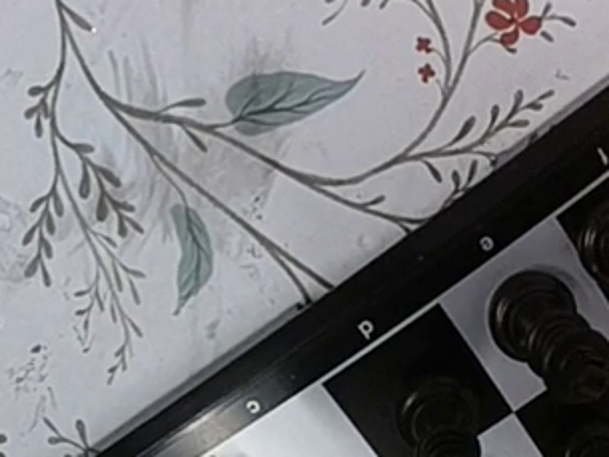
- Roughly how far is pixel (52, 102) from pixel (132, 286) in the actual scene in centimeters?
- 5.1 cm
- Give me the depth of pixel (338, 78). (Unit: centimeters)
- 15.7 cm
- From where this photo was taken, how far away is pixel (132, 286) in centimeters?
- 16.7 cm
- How far from pixel (162, 280) is pixel (338, 78) in centimeters?
- 6.5 cm
- Need the closer of pixel (590, 380) and pixel (52, 102) to the camera.
- pixel (590, 380)
- Give the depth of pixel (162, 280) relative to the camera. (Unit: centimeters)
- 16.6 cm
- What is the distance between the camera and pixel (488, 164) in centimeters?
- 15.7 cm
- From this vantage point, how far off is pixel (206, 148) in centimeters?
- 16.1 cm
